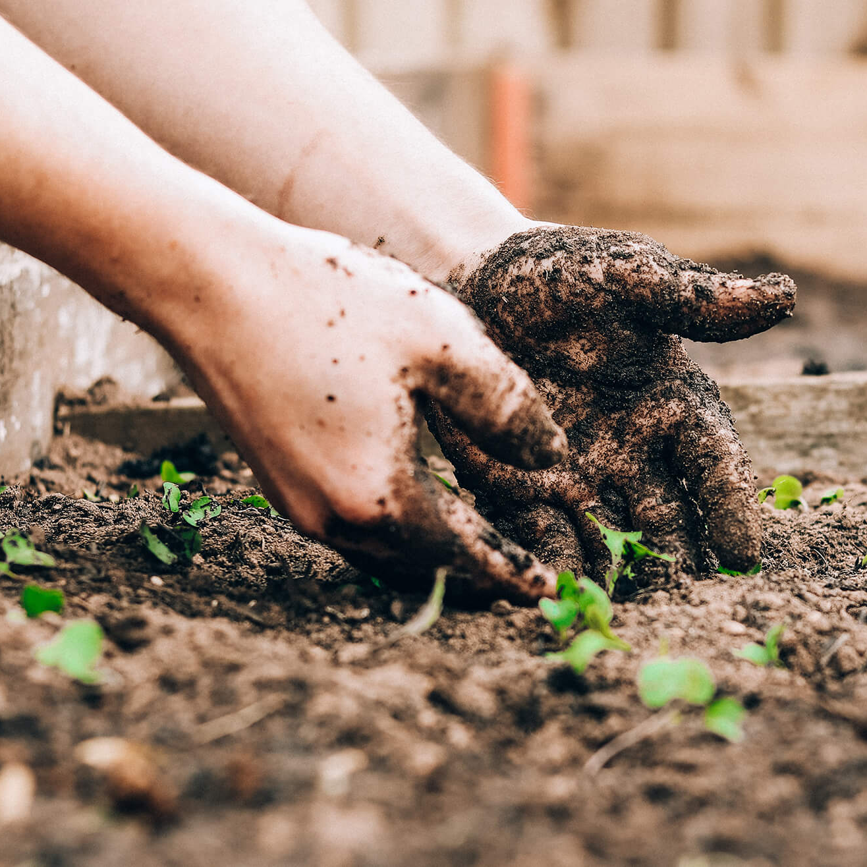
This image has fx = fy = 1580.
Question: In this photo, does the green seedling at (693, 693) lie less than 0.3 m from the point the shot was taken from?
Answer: no

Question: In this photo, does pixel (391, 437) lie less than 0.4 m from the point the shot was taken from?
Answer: no

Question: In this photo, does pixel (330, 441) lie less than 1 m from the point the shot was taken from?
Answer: yes

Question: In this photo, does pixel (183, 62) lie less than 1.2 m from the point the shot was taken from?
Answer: yes

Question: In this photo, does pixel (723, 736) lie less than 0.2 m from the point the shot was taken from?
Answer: no

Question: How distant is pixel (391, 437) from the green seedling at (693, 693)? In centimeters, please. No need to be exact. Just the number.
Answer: 16

